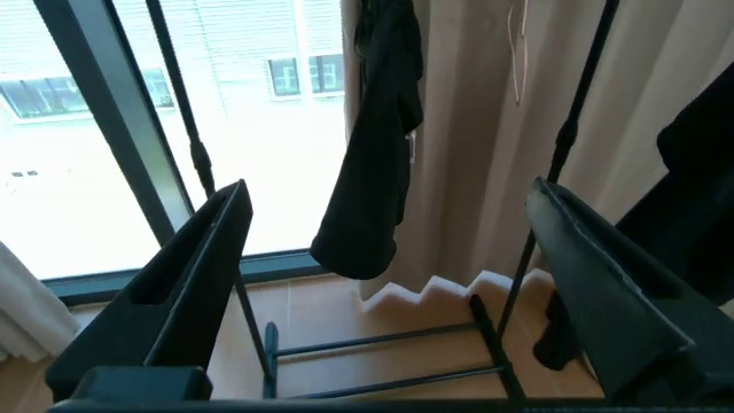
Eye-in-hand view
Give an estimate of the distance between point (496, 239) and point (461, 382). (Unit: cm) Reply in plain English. Measured point to point, point (496, 239) and point (461, 382) are 51.2 centimetres apart.
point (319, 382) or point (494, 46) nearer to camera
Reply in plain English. Of point (319, 382) and point (494, 46), the camera is closer to point (494, 46).
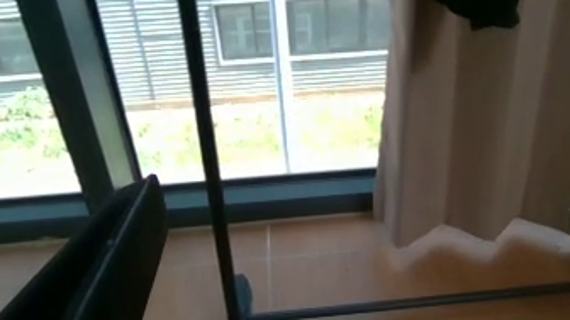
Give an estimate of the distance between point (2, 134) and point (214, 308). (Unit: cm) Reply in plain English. Measured point to point, point (2, 134) and point (214, 308) are 61.0 centimetres apart.
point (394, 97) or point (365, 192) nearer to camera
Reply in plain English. Of point (394, 97) and point (365, 192), the camera is closer to point (394, 97).
